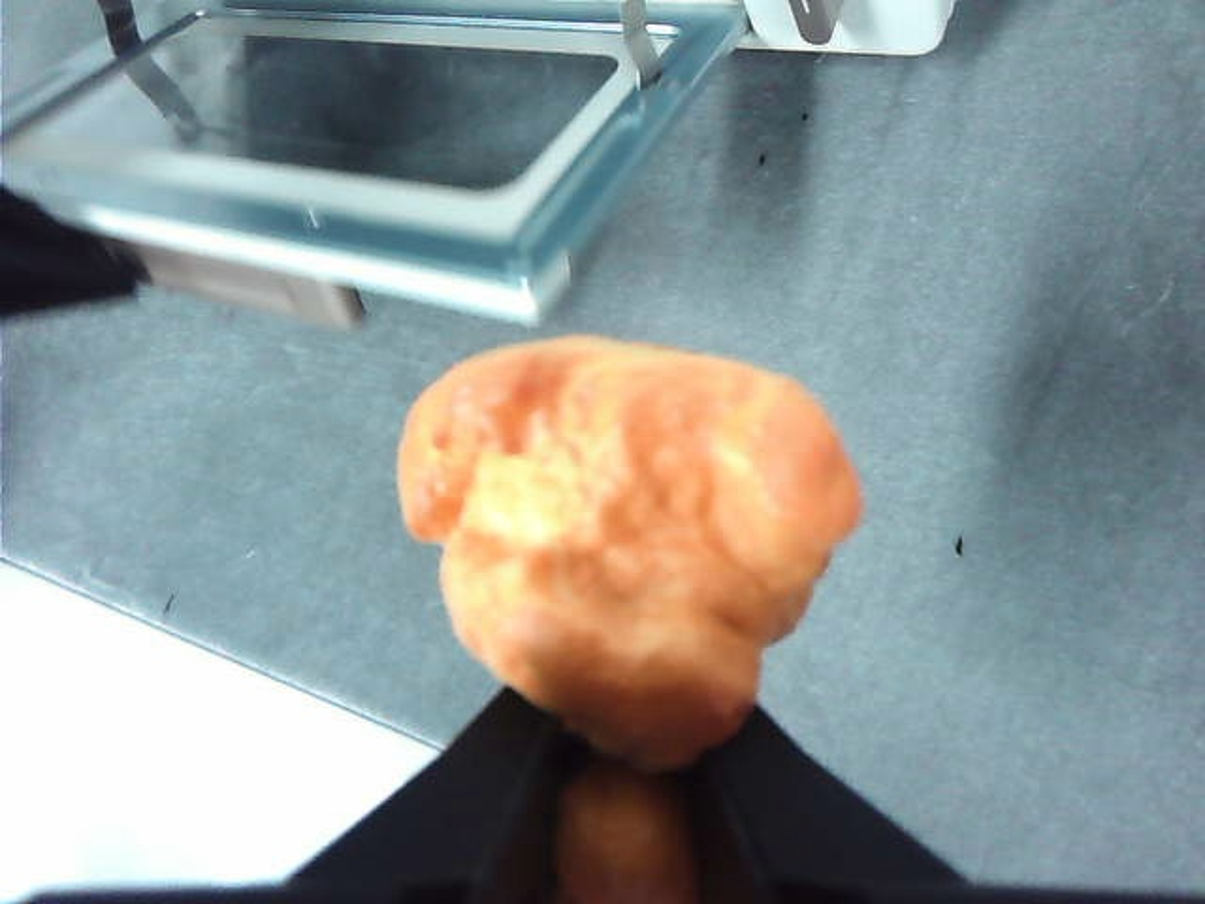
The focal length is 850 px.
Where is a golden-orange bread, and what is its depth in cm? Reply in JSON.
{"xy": [622, 530], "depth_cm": 8.6}
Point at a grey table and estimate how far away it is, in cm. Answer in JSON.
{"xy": [980, 377], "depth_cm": 29.1}
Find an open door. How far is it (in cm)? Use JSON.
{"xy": [379, 247], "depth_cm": 21.8}
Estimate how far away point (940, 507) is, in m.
0.289
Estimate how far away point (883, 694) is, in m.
0.286
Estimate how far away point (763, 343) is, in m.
0.320
